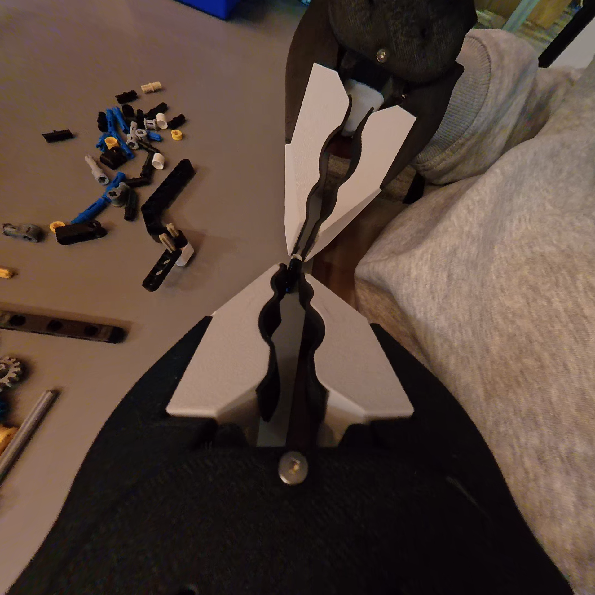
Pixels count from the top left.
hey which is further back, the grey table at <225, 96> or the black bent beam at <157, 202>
Of the grey table at <225, 96> and the black bent beam at <157, 202>, the more distant from the viewpoint is the grey table.
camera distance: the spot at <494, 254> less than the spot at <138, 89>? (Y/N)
Y.
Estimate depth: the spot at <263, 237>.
From where the picture was taken, the spot at <263, 237> is about 18.2 cm away.
